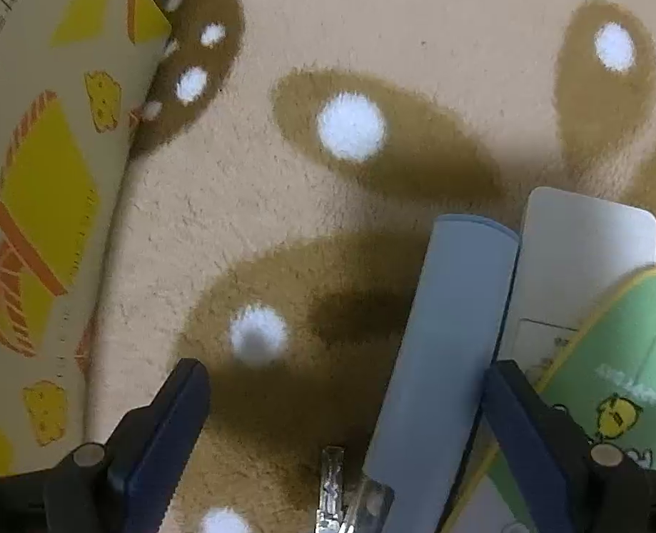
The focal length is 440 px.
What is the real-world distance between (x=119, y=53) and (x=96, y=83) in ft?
0.068

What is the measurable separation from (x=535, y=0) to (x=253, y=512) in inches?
9.45

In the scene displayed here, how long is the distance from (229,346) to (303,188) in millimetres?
62

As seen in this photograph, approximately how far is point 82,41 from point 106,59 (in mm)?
17

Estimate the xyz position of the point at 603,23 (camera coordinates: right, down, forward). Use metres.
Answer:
(0.122, -0.108, 0.146)

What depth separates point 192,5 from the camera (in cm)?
19.6

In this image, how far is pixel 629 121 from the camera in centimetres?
13.5

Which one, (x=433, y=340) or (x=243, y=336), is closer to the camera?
(x=433, y=340)

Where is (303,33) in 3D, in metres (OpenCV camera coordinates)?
(-0.012, -0.102, 0.175)

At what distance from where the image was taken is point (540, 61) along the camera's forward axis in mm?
149

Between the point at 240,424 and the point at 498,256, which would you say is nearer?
the point at 498,256

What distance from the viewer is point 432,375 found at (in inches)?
4.60

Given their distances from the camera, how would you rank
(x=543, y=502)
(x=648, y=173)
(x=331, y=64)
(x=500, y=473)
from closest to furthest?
(x=543, y=502), (x=500, y=473), (x=648, y=173), (x=331, y=64)

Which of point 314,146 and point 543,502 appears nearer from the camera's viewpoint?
point 543,502

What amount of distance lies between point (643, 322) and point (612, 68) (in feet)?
0.357

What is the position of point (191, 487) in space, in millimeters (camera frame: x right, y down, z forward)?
(-52, 83, 145)

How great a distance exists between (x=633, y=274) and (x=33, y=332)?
0.673ft

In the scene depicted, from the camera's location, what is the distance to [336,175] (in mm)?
157

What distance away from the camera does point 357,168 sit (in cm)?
15.6

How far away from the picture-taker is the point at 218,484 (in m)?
0.143

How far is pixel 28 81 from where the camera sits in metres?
0.115

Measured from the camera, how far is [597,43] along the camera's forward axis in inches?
5.68

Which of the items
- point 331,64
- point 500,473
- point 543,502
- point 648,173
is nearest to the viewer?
point 543,502
